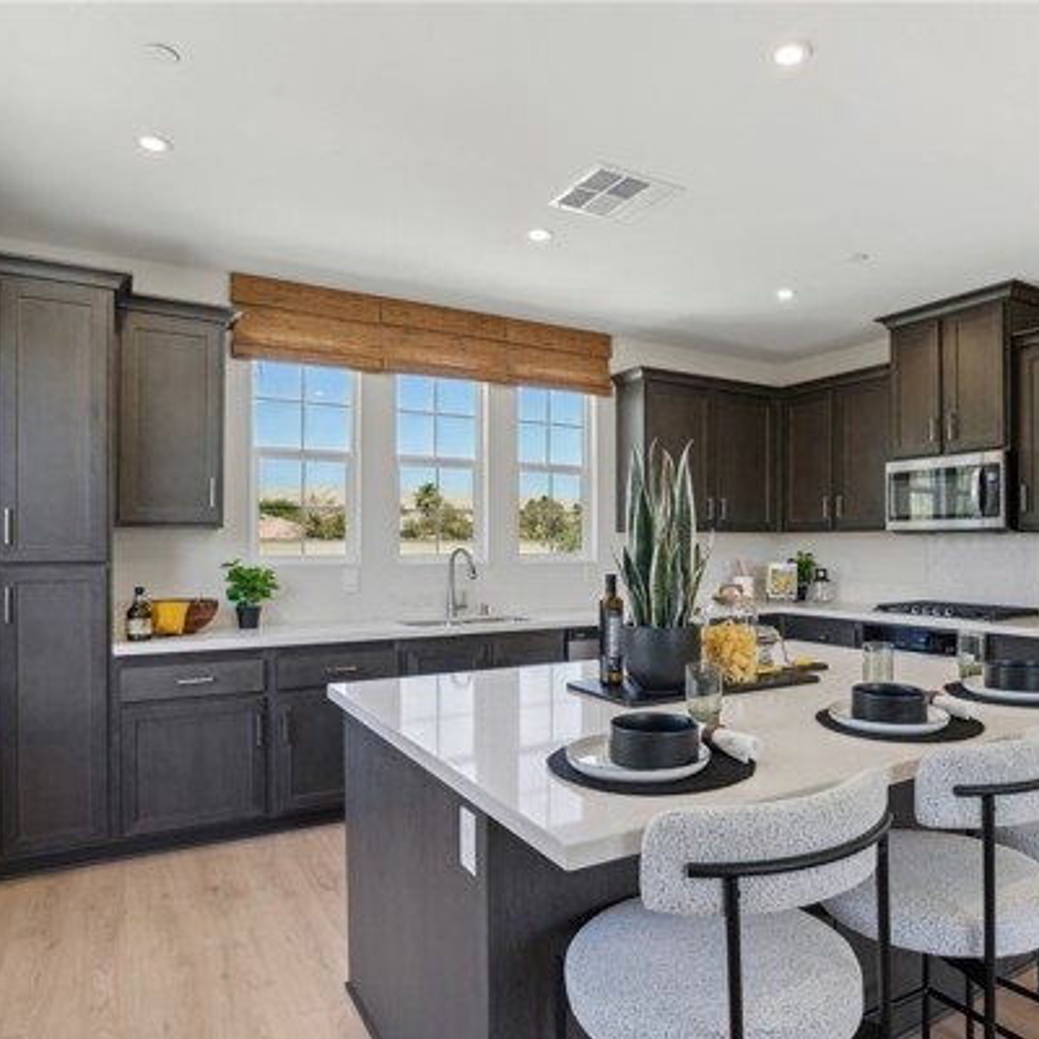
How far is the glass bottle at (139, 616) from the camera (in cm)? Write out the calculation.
Edges: (139, 585), (139, 641)
Actual span ≈ 25.5 cm
Span in the image = 641 - 585 = 56 px
Focal length ≈ 740 px
Depth = focal length × actual span / span in the image = 740 × 25.5 / 56 = 337.0 cm
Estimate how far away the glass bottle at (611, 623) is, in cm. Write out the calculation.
Edges: (612, 573), (610, 686)
Actual span ≈ 33.7 cm
Span in the image = √((612 - 610)² + (686 - 573)²) = 113 px
Depth = focal length × actual span / span in the image = 740 × 33.7 / 113 = 220.7 cm
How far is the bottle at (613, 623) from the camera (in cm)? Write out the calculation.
Edges: (611, 573), (610, 686)
Actual span ≈ 33.7 cm
Span in the image = √((611 - 610)² + (686 - 573)²) = 113 px
Depth = focal length × actual span / span in the image = 740 × 33.7 / 113 = 220.7 cm
